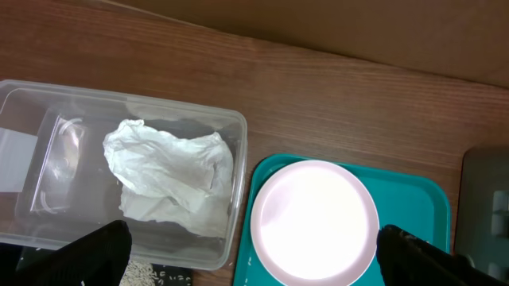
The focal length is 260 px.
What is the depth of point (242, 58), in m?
0.45
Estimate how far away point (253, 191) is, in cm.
39.5
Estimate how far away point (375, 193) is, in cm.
40.4
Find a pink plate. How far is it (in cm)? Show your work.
Position in the image: (315, 226)
Opposite edges: (250, 223), (378, 223)
Span in pixels = 378 − 250 = 128 px
True span ≈ 18.9 cm
Depth = focal length × true span ÷ span in pixels = 260 × 18.9 ÷ 128 = 38.4 cm
